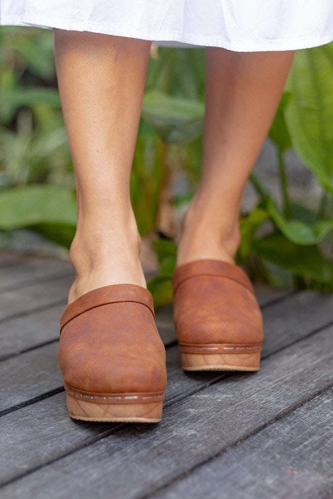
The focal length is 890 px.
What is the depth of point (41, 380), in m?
0.978
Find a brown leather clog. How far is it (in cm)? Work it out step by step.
Position in the image: (112, 356)
Opposite edges: (106, 286), (118, 420)
Apparent size = √((118 − 106)² + (420 − 286)²) = 135 px
True size ≈ 13.0 cm
Depth = focal length × true size / apparent size = 890 × 13.0 / 135 = 85.7 cm
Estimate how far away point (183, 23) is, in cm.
91.3
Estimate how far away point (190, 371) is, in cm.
100.3
